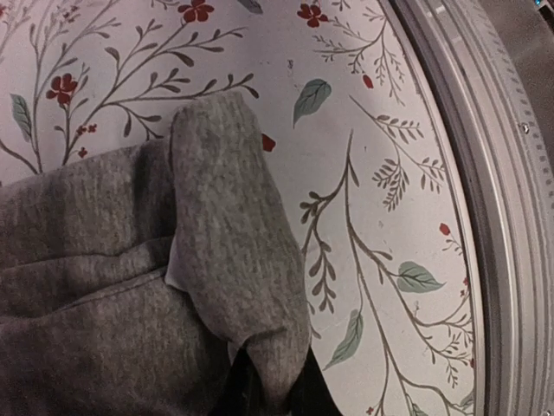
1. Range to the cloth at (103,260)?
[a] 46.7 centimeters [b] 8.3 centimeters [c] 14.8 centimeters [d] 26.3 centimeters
b
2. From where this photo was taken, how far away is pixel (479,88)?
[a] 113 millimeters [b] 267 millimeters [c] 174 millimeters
c
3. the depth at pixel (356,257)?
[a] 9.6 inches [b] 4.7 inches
b
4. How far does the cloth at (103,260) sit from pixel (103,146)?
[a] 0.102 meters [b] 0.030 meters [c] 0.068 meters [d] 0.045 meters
d
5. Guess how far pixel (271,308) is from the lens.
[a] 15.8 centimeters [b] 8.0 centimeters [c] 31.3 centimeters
b
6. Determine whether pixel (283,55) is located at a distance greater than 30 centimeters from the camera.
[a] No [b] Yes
a
